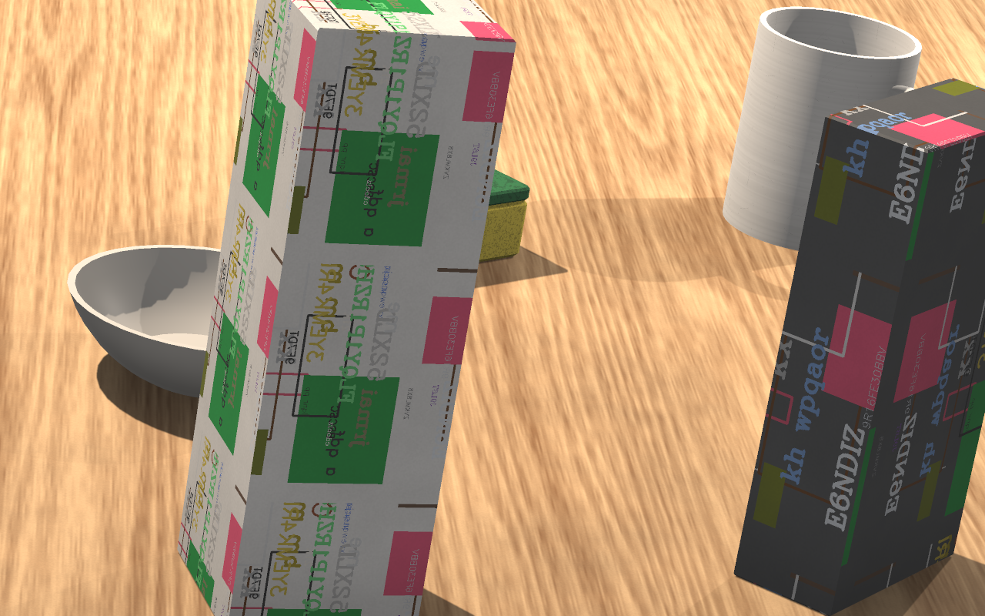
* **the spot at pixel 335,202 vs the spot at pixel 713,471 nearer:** the spot at pixel 335,202
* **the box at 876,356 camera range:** 4 ft
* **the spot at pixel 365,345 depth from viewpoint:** 4 ft
